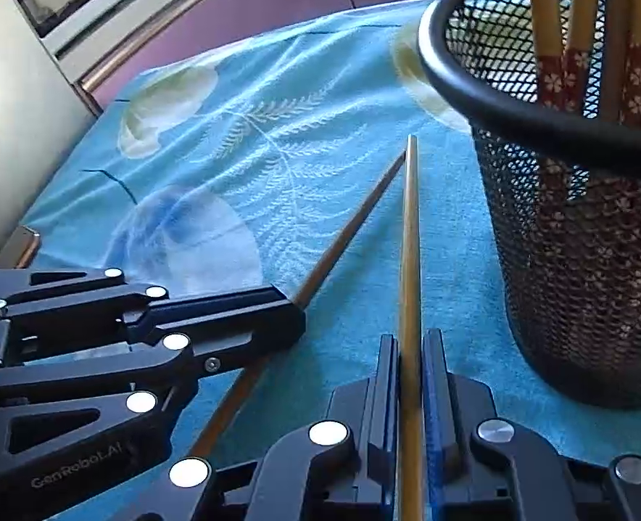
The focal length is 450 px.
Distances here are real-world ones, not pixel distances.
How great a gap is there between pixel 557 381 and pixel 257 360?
99 millimetres

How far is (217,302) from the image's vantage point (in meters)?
0.15

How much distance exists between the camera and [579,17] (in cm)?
7.9

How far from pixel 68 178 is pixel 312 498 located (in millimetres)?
440

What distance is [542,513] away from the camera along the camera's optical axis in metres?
0.05

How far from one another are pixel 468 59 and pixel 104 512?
208 mm

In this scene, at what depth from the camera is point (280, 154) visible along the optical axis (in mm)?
243

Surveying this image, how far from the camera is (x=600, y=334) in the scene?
87mm

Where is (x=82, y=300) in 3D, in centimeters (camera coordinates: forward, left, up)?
(14.3, 8.6, -1.5)

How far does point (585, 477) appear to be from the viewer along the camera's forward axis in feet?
0.21

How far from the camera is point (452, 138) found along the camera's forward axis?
7.58 inches

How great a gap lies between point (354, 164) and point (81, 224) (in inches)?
9.27

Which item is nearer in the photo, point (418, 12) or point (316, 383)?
point (316, 383)

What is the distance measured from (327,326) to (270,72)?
217 mm

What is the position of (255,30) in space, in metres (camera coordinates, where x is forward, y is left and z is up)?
(0.810, 0.148, 0.456)

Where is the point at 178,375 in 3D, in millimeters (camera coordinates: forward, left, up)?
(119, 41, -32)

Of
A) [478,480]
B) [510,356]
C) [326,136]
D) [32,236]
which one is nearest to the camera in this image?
[478,480]

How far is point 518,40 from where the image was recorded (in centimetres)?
8.6

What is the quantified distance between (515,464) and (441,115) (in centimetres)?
17.8

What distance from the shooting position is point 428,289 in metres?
0.15

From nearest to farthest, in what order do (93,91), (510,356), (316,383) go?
1. (510,356)
2. (316,383)
3. (93,91)

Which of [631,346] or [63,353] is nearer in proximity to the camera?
[631,346]

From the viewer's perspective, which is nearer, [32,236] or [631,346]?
[631,346]
